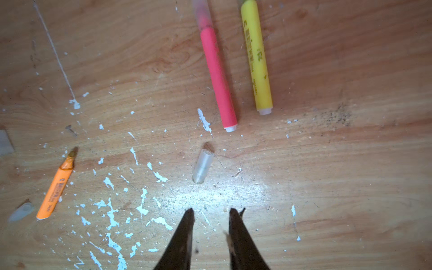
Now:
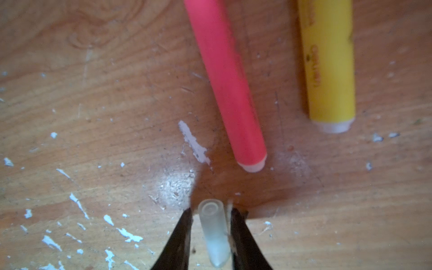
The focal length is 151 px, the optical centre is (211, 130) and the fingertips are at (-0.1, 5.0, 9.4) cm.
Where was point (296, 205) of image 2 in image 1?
[254, 157]
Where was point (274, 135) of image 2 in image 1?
[242, 118]
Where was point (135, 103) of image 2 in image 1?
[178, 98]
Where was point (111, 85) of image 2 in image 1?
[167, 89]
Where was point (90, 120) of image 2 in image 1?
[154, 106]
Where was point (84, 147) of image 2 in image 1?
[146, 120]
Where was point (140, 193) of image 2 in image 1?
[172, 148]
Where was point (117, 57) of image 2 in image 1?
[173, 77]
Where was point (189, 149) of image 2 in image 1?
[201, 123]
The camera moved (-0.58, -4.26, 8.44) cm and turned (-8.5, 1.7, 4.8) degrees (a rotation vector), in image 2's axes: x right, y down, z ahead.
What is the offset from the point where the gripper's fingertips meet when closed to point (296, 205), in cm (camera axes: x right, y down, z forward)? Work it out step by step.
In image 1: (254, 157)
Lens distortion: small
With the camera's turn undone = (254, 157) rotated by (8.5, -1.7, -4.8) degrees = (250, 131)
Parallax in y = 131 - 205 = -74 px
Pixels from centre = 131 - 130 = 1 px
Depth = (focal length · move down - pixels from centre · move ahead) / parallax = (151 · (-4.26) - 1 · 8.44) / (-74) = (-643.26 - 8.44) / (-74) = -651.7 / (-74) = 8.8 cm
Right of the camera ≈ 5.0 cm
Down from the camera ≈ 4.1 cm
Offset = (right, down, depth) - fingertips = (5.0, 4.1, 8.8) - (-0.1, 5.0, 9.4) = (5.1, -0.9, -0.6) cm
Between the fingers? no
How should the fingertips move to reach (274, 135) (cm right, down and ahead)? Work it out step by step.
In image 1: (242, 118)
Lens distortion: small
With the camera's turn undone = (242, 118) rotated by (8.5, -1.7, -4.8) degrees = (236, 93)
Parallax in y = 93 - 135 = -42 px
Pixels from centre = 93 - 130 = -37 px
Depth = (focal length · move down - pixels from centre · move ahead) / parallax = (151 · (-4.26) - (-37) · 8.44) / (-42) = (-643.26 - (-312.28)) / (-42) = -330.98 / (-42) = 7.9 cm
Right of the camera = (x - centre x) · depth / focal length = (274 - 211) · 7.9 / 151 = 3.3 cm
Down from the camera = (y - centre y) · depth / focal length = (135 - 130) · 7.9 / 151 = 0.3 cm
Offset = (right, down, depth) - fingertips = (3.3, 0.3, 7.9) - (-0.1, 5.0, 9.4) = (3.4, -4.7, -1.5) cm
Between the fingers? no
